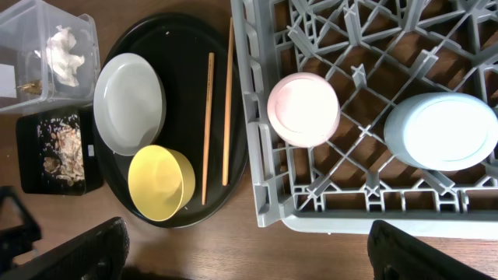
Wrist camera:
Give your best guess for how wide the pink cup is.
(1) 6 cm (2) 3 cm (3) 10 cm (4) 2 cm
1
